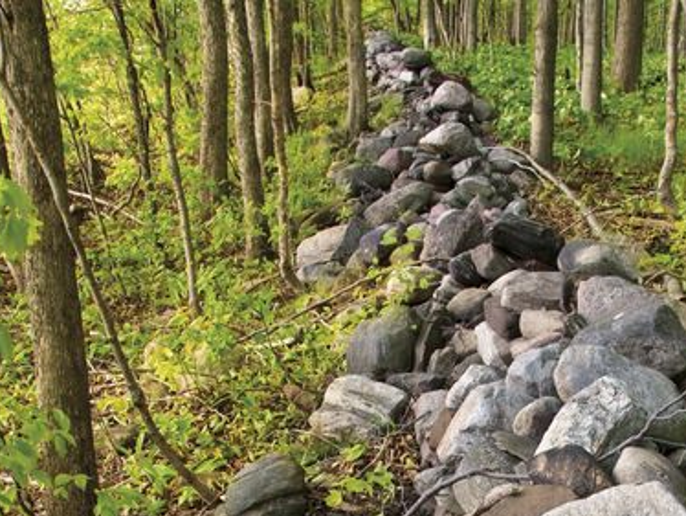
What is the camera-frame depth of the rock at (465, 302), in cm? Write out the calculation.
Opposite edges: (446, 309), (489, 293)
True span parallel to the image plane ≈ 36.1 cm
Span in pixels = √((489 − 446)² + (309 − 293)²) = 46 px
Focal length ≈ 750 px
Distance = focal length × true span / span in pixels = 750 × 36.1 / 46 = 588.6 cm
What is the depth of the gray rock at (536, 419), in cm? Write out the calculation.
Opposite edges: (548, 396), (522, 437)
True span parallel to the image plane ≈ 25.6 cm
Span in pixels = √((548 − 522)² + (437 − 396)²) = 49 px
Distance = focal length × true span / span in pixels = 750 × 25.6 / 49 = 391.8 cm
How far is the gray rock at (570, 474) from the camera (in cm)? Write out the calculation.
Opposite edges: (530, 459), (612, 485)
True span parallel to the image plane ≈ 37.8 cm
Span in pixels = √((612 − 530)² + (485 − 459)²) = 86 px
Distance = focal length × true span / span in pixels = 750 × 37.8 / 86 = 329.7 cm
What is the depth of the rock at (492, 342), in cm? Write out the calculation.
Opposite edges: (474, 329), (509, 362)
True span parallel to the image plane ≈ 32.2 cm
Span in pixels = √((509 − 474)² + (362 − 329)²) = 48 px
Distance = focal length × true span / span in pixels = 750 × 32.2 / 48 = 503.1 cm
